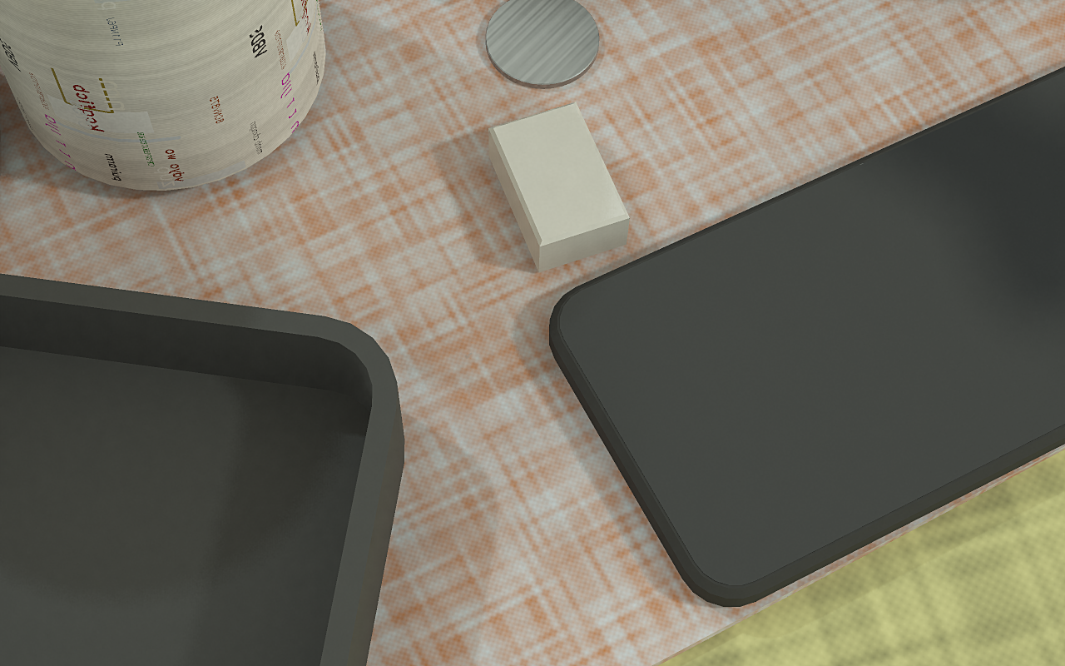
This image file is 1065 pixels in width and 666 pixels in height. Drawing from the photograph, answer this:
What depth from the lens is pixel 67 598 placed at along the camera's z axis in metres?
0.31

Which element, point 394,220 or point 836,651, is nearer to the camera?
point 836,651

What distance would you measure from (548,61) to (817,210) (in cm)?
6.9

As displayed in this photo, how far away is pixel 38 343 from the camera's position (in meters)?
0.33

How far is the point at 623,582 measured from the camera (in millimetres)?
319

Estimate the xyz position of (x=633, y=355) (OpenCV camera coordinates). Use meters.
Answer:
(0.020, 0.004, 0.332)

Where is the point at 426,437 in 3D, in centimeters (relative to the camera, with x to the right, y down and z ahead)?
(-2.1, 2.1, 33.2)

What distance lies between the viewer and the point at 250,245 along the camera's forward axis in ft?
1.15

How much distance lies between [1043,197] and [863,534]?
86 mm

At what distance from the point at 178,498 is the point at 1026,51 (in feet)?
0.68

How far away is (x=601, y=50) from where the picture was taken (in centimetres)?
37.5

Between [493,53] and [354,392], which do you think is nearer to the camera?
[354,392]

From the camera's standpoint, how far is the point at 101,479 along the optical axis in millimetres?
324

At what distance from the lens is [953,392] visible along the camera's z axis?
329 millimetres

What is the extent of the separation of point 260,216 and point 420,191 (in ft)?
0.11

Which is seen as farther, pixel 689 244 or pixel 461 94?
pixel 461 94

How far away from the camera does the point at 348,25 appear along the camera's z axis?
0.38 m
